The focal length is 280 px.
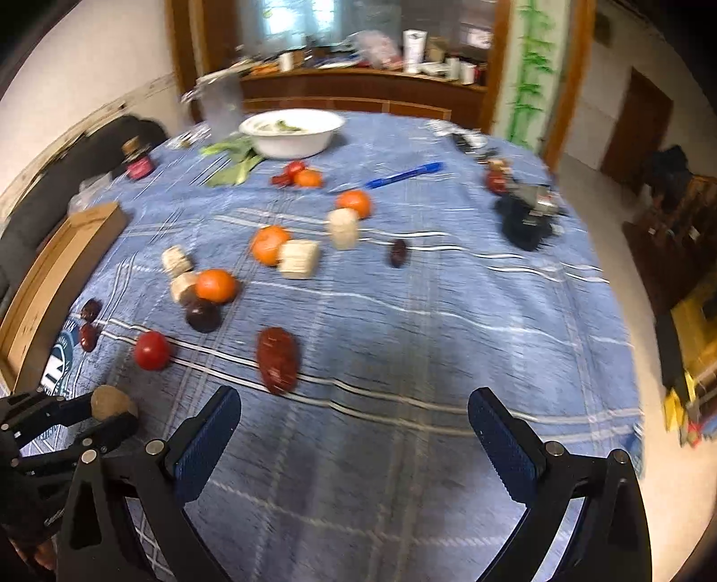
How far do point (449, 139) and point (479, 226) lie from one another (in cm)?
25.8

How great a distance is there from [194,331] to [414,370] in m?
0.169

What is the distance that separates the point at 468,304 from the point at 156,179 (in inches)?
21.05

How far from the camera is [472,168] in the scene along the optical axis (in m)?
0.348

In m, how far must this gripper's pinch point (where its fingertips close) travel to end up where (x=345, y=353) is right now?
0.054

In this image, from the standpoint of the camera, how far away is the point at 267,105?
32.66 inches

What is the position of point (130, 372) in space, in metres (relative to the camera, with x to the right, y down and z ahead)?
(-0.184, 0.052, 0.166)

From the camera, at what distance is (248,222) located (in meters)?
0.262

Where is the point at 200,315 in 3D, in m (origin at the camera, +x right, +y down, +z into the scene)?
(-0.112, 0.005, 0.178)

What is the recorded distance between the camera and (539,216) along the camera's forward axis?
20.4cm

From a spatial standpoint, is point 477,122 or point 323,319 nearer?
point 323,319

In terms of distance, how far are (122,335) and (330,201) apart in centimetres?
25.2

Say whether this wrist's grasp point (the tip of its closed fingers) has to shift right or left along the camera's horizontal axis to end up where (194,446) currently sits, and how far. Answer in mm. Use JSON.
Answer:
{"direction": "left", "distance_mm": 49}

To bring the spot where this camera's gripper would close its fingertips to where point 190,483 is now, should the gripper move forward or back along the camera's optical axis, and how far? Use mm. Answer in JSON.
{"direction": "back", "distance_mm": 72}

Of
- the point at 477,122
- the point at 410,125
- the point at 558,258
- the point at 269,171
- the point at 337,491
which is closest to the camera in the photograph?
the point at 337,491

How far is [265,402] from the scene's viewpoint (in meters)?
0.161

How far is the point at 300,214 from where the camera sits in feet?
0.878

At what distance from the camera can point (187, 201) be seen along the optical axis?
0.981ft

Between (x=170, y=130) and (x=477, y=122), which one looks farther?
(x=170, y=130)

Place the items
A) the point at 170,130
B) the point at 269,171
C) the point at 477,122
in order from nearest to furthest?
the point at 269,171, the point at 477,122, the point at 170,130

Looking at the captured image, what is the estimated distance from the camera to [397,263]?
0.223 meters

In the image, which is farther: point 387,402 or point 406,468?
point 387,402

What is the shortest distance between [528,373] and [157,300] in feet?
1.043

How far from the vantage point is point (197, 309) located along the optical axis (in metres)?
0.177

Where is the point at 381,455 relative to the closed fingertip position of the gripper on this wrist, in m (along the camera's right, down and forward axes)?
(0.014, 0.049, 0.014)

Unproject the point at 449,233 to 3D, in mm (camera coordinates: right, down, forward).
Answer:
(91, -73, 247)

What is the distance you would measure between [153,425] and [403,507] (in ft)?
0.576
